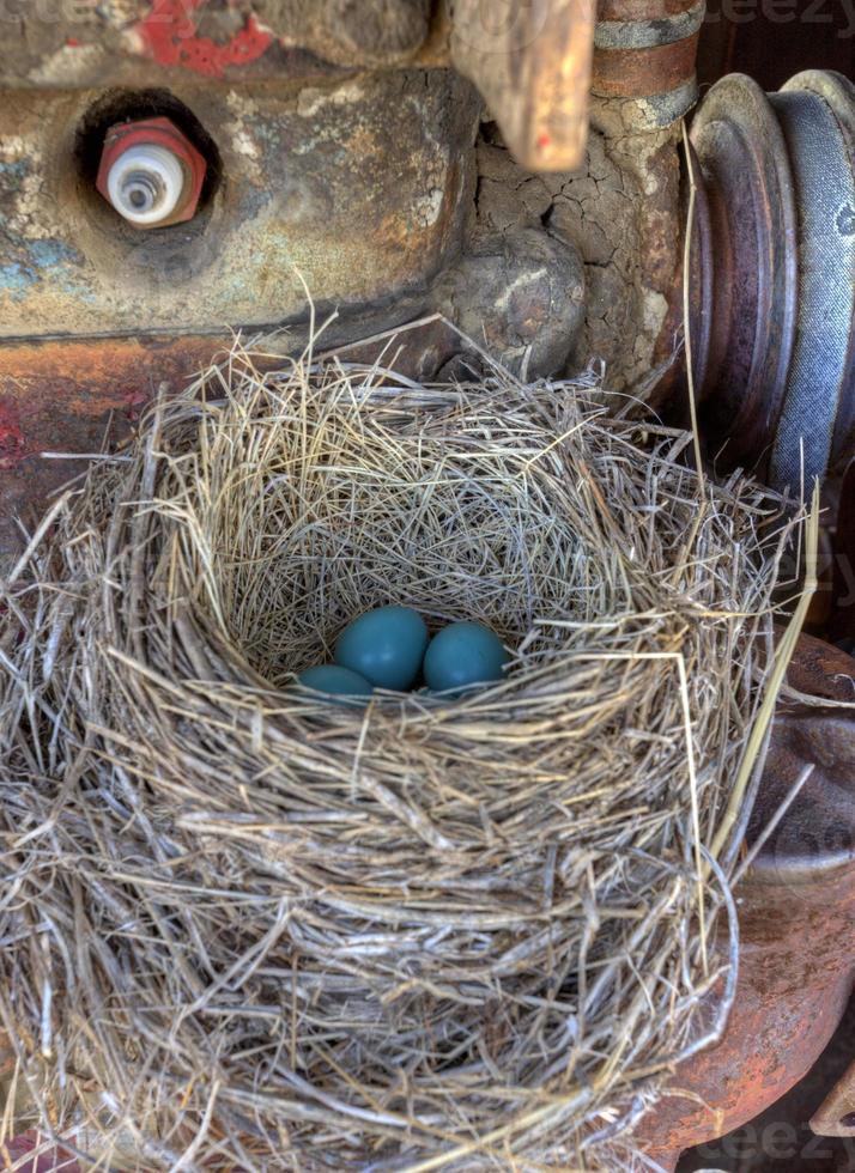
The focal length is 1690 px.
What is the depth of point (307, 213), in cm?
40.7
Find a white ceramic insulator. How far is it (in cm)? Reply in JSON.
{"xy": [145, 183], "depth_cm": 38.1}
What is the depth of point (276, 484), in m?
0.432
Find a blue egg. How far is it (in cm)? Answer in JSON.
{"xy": [384, 646], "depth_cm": 42.2}
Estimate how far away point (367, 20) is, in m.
0.346
